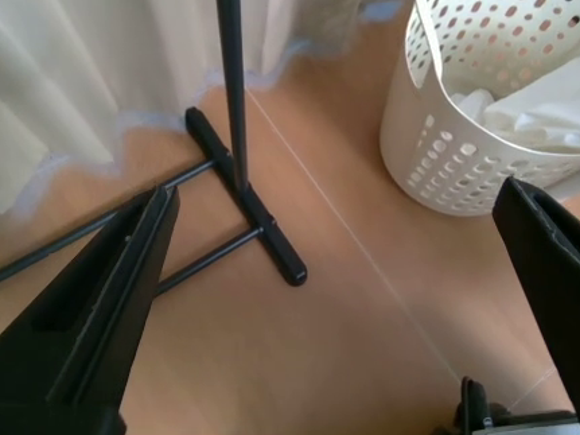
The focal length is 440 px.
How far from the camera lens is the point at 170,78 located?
75.9 cm

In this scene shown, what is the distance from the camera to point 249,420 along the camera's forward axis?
28.22 inches

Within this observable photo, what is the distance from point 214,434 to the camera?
0.703 meters

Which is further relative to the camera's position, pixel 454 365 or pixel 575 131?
pixel 454 365

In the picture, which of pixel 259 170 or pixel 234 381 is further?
pixel 259 170

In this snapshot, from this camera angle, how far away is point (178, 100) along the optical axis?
82.1 centimetres

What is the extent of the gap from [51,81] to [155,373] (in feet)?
1.543

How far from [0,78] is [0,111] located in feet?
0.282

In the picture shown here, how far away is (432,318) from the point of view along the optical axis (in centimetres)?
79.5

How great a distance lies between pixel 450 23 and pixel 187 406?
814mm

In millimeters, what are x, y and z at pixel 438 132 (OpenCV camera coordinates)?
(210, -121, 617)

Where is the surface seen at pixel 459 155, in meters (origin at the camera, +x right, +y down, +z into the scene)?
(0.245, -0.090, 0.628)

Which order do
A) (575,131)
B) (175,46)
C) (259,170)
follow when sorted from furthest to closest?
(259,170), (175,46), (575,131)

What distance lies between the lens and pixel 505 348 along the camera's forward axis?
784 mm

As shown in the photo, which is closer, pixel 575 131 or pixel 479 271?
pixel 575 131

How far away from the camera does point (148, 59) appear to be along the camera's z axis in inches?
28.15

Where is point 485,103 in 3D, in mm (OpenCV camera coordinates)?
(408, -240, 906)

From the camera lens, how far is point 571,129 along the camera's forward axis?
597 millimetres

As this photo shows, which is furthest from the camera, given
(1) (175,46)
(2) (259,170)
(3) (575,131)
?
(2) (259,170)

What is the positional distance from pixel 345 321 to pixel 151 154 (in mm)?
492

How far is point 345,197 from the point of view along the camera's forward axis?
86.6 cm

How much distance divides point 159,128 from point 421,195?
533 mm

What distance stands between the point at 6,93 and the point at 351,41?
0.690m
